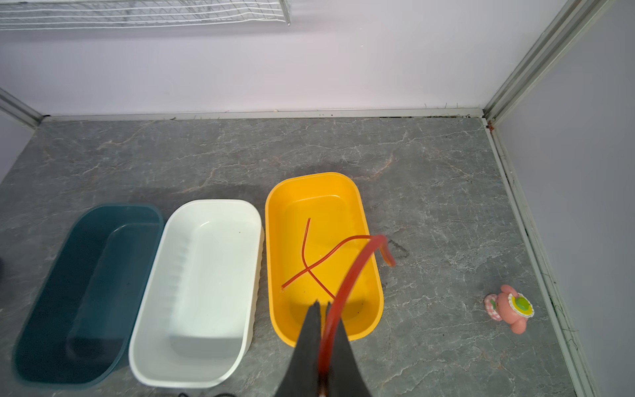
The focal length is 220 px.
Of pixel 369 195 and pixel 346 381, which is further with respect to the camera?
pixel 369 195

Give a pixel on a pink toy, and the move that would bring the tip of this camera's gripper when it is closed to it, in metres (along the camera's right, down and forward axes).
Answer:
(509,308), offset (0.271, 0.108, 0.226)

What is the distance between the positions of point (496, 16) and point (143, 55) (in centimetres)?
67.8

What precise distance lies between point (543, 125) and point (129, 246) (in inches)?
32.37

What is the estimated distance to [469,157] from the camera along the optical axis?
1.575ft

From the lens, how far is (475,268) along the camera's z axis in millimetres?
391

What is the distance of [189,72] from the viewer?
48.9 centimetres

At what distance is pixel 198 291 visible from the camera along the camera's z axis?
38.8 centimetres

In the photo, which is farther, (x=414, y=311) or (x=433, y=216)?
(x=433, y=216)

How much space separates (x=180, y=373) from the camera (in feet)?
1.026

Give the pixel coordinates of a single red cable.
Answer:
[307,269]

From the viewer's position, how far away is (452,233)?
1.364ft

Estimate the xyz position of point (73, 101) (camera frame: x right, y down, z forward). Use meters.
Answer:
(-0.622, -0.209, 0.558)

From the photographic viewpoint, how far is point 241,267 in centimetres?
40.0

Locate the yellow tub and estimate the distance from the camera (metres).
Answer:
(275, 206), 0.403 metres

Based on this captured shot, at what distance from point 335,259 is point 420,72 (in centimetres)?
40.9

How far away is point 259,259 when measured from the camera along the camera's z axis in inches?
14.04

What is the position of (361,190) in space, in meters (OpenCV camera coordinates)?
(0.083, 0.000, 0.457)

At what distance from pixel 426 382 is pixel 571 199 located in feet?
1.205

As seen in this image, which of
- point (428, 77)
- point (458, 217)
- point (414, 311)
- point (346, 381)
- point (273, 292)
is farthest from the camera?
point (428, 77)
